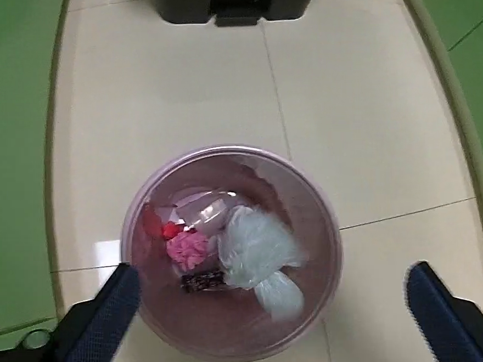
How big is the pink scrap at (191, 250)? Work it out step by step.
True size ~ 4.8 cm
Edges: (178, 234), (201, 262)
Size in pixels = sqrt((201 - 178)**2 + (262 - 234)**2) = 36 px
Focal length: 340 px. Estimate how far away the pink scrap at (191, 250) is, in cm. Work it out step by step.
Depth = focal length * true size / size in pixels = 340 * 4.8 / 36 = 45.3 cm
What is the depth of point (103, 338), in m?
0.082
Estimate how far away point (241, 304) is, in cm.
44.8
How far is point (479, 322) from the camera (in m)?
0.074
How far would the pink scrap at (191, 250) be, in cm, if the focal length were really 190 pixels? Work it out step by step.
Depth = focal length * true size / size in pixels = 190 * 4.8 / 36 = 25.3 cm
